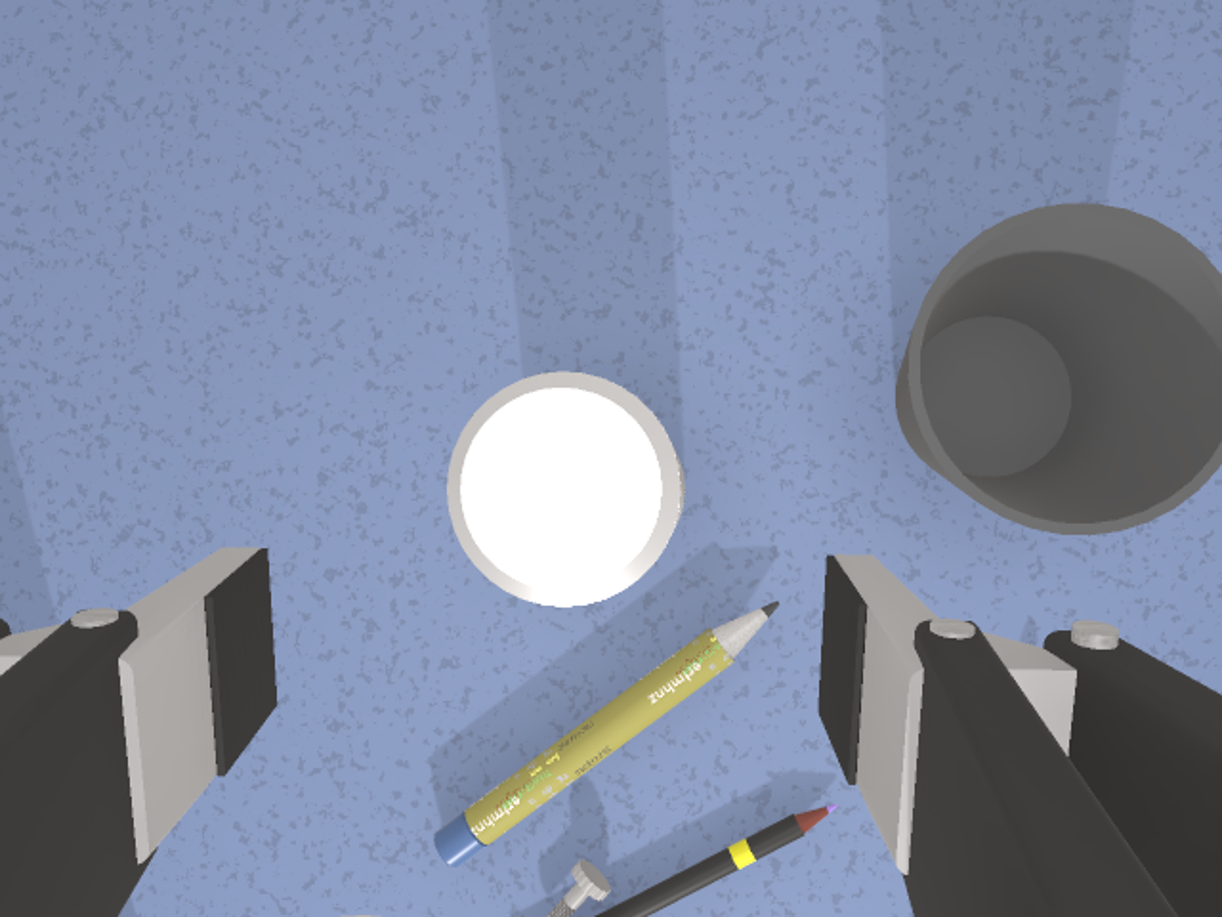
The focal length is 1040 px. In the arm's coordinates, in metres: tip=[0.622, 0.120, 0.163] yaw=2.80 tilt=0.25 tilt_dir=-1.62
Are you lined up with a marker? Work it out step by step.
Marker: at (596, 738)
Where the gripper would land: (598, 581)
Error right in the picture: about -0.011 m
Error up in the picture: about -0.063 m
Picture right, in the arm's axes = (cos(yaw), sin(yaw)) = (cos(2.80), sin(2.80)) = (-0.942, 0.335)
Picture up, in the arm's axes = (-sin(yaw), cos(yaw)) = (-0.335, -0.942)
Move = error right * picture right + error up * picture up = -0.011 * (-0.942, 0.335) + (-0.063) * (-0.335, -0.942) = (0.031, 0.056) m
New position = tip + move = (0.622, 0.120) + (0.031, 0.056) = (0.653, 0.176) m
Distance to move = sqrt(0.031^2 + 0.056^2) = 0.064 m
Lined up (within 0.02 m)? 0.064 >= 0.02, so no
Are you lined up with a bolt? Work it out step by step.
Bolt: at (583, 889)
Where the gripper would land: (598, 581)
Error right in the picture: about -0.015 m
Error up in the picture: about -0.114 m
Picture right, in the arm's axes = (cos(yaw), sin(yaw)) = (cos(2.80), sin(2.80)) = (-0.942, 0.335)
Picture up, in the arm's axes = (-sin(yaw), cos(yaw)) = (-0.335, -0.942)
Move = error right * picture right + error up * picture up = -0.015 * (-0.942, 0.335) + (-0.114) * (-0.335, -0.942) = (0.052, 0.102) m
New position = tip + move = (0.622, 0.120) + (0.052, 0.102) = (0.674, 0.222) m
Distance to move = sqrt(0.052^2 + 0.102^2) = 0.114 m
Lined up (within 0.02 m)? 0.114 >= 0.02, so no
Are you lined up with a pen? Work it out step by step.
Pen: at (718, 864)
Where the gripper would land: (598, 581)
Error right in the picture: about 0.030 m
Error up in the picture: about -0.106 m
Picture right, in the arm's axes = (cos(yaw), sin(yaw)) = (cos(2.80), sin(2.80)) = (-0.942, 0.335)
Picture up, in the arm's axes = (-sin(yaw), cos(yaw)) = (-0.335, -0.942)
Move = error right * picture right + error up * picture up = 0.030 * (-0.942, 0.335) + (-0.106) * (-0.335, -0.942) = (0.007, 0.110) m
New position = tip + move = (0.622, 0.120) + (0.007, 0.110) = (0.629, 0.230) m
Distance to move = sqrt(0.007^2 + 0.110^2) = 0.110 m
Lined up (within 0.02 m)? 0.110 >= 0.02, so no
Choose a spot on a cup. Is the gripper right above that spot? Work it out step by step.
Cup: at (1070, 369)
Where the gripper would land: (598, 581)
Error right in the picture: about 0.145 m
Error up in the picture: about 0.062 m
Picture right, in the arm's axes = (cos(yaw), sin(yaw)) = (cos(2.80), sin(2.80)) = (-0.942, 0.335)
Picture up, in the arm's axes = (-sin(yaw), cos(yaw)) = (-0.335, -0.942)
Move = error right * picture right + error up * picture up = 0.145 * (-0.942, 0.335) + 0.062 * (-0.335, -0.942) = (-0.157, -0.010) m
New position = tip + move = (0.622, 0.120) + (-0.157, -0.010) = (0.465, 0.110) m
Distance to move = sqrt((-0.157)^2 + (-0.010)^2) = 0.157 m
Lined up (within 0.02 m)? 0.157 >= 0.02, so no
